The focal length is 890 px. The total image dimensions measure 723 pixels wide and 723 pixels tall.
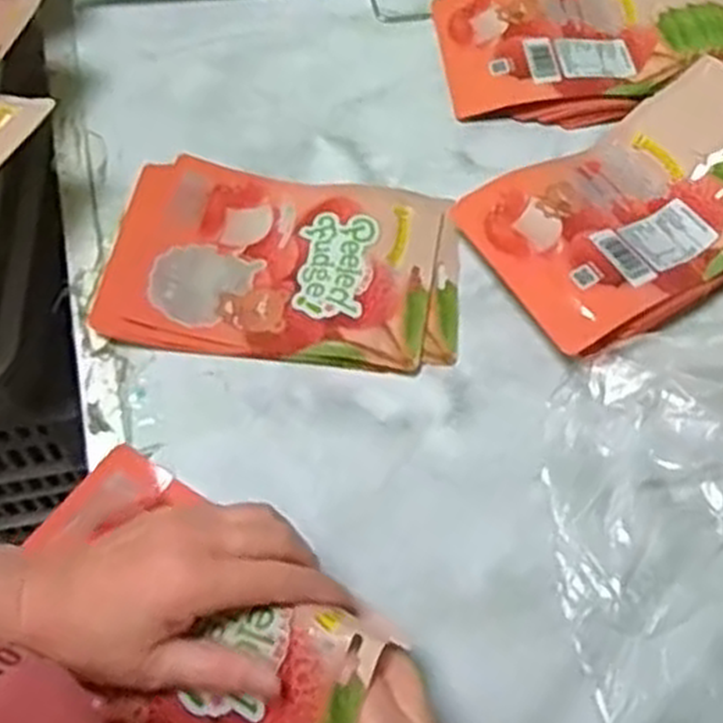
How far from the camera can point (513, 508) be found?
60.1cm

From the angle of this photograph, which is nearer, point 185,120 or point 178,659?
point 178,659

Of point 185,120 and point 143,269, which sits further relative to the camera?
point 185,120

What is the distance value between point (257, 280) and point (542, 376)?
22.5 cm

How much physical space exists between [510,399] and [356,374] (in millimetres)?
112

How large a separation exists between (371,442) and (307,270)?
0.143m

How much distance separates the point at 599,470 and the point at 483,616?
127 mm

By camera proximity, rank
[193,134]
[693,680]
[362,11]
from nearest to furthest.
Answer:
[693,680], [193,134], [362,11]

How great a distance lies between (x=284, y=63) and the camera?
2.598 ft

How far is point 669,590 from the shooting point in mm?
577

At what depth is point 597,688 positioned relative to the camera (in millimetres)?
550

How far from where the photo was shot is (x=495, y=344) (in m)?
0.659

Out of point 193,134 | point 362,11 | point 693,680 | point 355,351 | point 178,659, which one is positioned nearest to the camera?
point 178,659

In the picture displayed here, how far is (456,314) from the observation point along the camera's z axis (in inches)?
26.27

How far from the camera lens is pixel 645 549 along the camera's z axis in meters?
0.593

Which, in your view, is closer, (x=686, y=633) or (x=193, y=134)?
(x=686, y=633)

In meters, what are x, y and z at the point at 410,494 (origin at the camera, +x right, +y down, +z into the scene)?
(0.034, 0.087, 0.605)

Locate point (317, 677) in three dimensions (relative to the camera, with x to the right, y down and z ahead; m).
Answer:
(-0.020, 0.152, 0.456)

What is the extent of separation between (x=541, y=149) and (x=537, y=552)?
0.359m

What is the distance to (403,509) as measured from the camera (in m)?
0.600

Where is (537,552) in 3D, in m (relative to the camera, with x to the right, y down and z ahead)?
(0.115, 0.123, 0.586)

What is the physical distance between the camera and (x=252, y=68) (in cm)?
79.0

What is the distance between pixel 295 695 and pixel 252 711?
0.023 m
